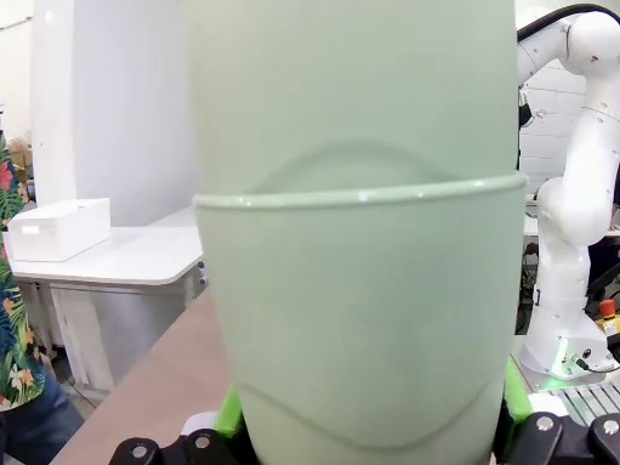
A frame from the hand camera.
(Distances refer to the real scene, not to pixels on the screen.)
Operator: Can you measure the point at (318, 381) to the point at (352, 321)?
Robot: approx. 1.5 centimeters
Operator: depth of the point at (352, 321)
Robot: approx. 7.5 centimeters
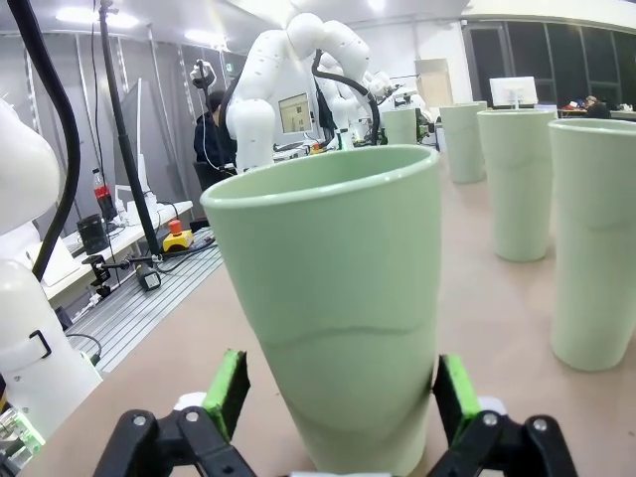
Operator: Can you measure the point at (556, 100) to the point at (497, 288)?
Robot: approx. 629.5 centimeters
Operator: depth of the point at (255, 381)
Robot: approx. 27.2 centimeters
